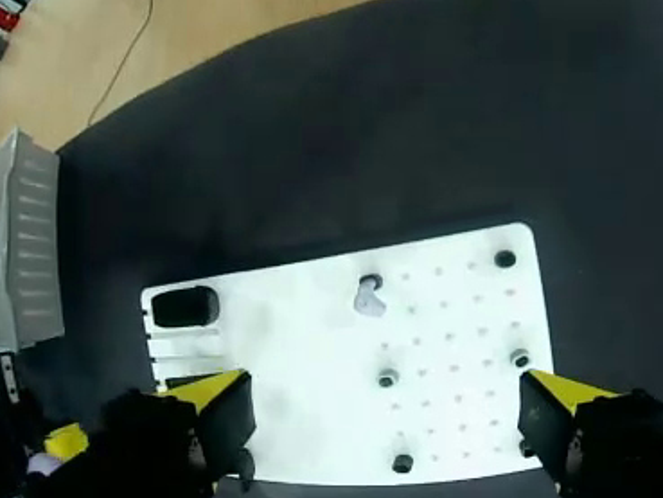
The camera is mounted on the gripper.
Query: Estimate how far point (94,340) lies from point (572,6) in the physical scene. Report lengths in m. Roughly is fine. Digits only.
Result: 0.52
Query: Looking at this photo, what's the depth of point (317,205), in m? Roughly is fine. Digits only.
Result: 0.25
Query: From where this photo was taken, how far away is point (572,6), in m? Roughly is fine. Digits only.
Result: 0.20
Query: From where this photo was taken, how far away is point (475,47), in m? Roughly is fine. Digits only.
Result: 0.22
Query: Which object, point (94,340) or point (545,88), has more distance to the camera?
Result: point (94,340)
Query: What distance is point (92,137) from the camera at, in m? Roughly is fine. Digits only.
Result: 0.35
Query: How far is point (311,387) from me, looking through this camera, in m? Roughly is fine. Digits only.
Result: 0.24
